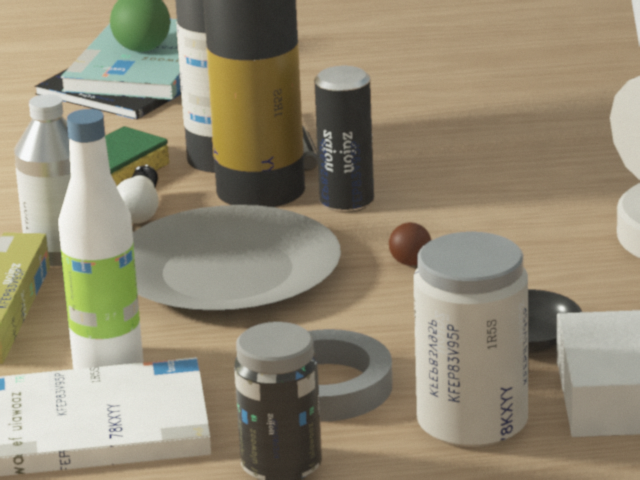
Tell me if the bulb located at (140, 193) is farther away than the bottle located at (98, 254).
Yes.

Tell me if the jar located at (278, 402) is farther away than the surface at (351, 192).
No.

Tell me if the surface at (345, 139) is farther away than the surface at (210, 441).
Yes.

Give an estimate of the distance between the bottle located at (98, 254) and the bulb located at (140, 193). Round it.
Approximately 30 cm.

Could you estimate how far the ball located at (408, 242) is from the camera? Round it.
Estimated at 211 cm.

